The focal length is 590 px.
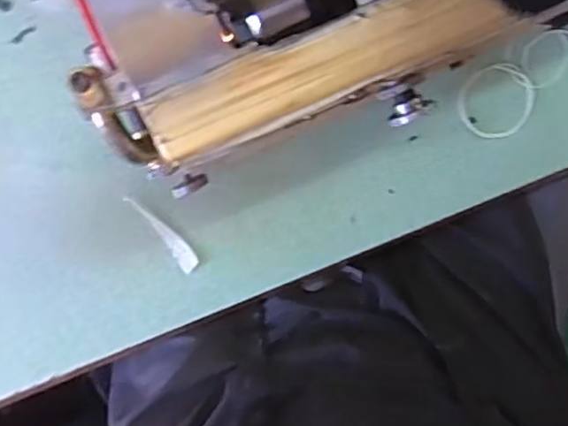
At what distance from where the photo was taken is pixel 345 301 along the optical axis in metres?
0.489

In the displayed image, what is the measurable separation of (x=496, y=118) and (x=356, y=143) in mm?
114

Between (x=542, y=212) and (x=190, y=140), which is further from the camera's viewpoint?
(x=542, y=212)

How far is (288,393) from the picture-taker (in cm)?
43.9

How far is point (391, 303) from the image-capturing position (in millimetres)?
471

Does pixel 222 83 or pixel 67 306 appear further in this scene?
pixel 67 306

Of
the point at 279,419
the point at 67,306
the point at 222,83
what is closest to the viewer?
the point at 222,83

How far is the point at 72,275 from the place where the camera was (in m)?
0.465

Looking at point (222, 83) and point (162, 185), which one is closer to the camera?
point (222, 83)

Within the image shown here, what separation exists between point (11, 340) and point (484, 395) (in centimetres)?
34.8

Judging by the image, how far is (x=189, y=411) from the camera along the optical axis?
475 mm

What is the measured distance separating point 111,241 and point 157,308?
0.061m

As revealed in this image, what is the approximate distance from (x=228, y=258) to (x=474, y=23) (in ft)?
0.845

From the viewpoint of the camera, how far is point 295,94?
29.6 cm

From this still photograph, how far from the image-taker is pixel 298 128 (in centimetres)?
43.2

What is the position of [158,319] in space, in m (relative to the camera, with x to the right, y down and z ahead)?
(-0.093, 0.079, 0.472)

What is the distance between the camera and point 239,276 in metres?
0.465

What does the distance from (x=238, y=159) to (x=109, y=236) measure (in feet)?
0.366

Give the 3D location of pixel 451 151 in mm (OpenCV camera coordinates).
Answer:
(132, -48, 447)

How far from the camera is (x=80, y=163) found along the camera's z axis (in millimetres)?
443

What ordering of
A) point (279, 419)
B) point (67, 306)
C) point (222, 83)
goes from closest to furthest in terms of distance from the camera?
point (222, 83) → point (279, 419) → point (67, 306)

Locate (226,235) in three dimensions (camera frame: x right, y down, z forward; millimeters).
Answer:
(-42, 16, 455)

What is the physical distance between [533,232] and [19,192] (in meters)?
0.405
